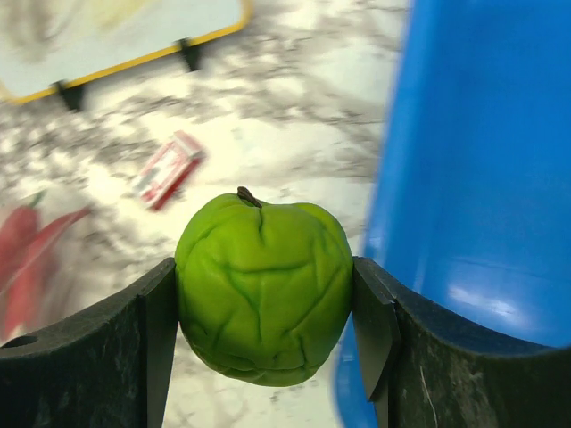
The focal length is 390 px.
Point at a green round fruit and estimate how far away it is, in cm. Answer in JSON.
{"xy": [263, 254], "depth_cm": 11.6}
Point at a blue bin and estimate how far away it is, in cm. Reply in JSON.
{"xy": [516, 225], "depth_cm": 29.7}
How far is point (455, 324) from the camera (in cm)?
8.2
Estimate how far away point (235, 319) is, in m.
0.115
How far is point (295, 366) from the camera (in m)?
0.121
